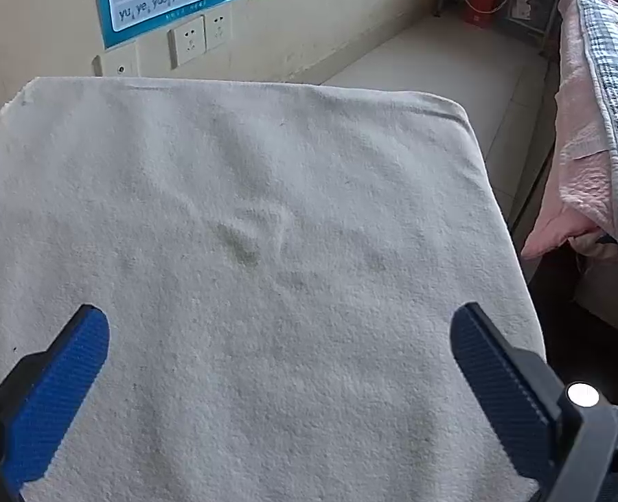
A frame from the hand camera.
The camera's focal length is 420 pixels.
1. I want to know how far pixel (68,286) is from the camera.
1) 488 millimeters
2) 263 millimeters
2
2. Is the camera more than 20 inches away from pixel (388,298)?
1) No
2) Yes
1
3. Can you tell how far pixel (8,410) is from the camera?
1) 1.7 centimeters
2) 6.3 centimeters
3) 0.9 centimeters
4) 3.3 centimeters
2
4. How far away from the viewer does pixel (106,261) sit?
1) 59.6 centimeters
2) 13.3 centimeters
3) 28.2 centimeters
3
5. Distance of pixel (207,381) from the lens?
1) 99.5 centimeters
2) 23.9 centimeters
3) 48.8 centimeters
2
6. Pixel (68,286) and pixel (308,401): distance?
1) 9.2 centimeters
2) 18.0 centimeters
2
